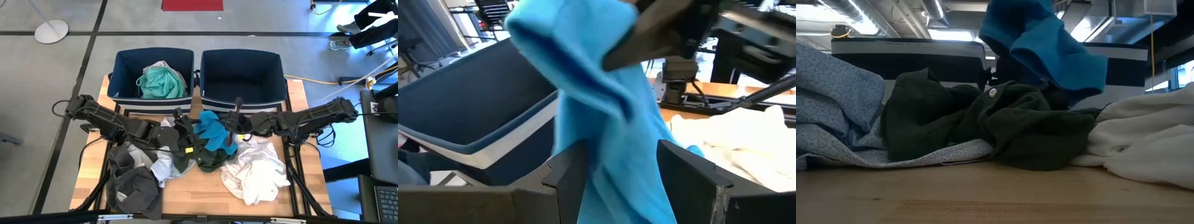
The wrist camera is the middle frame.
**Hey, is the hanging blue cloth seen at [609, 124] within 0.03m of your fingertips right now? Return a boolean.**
true

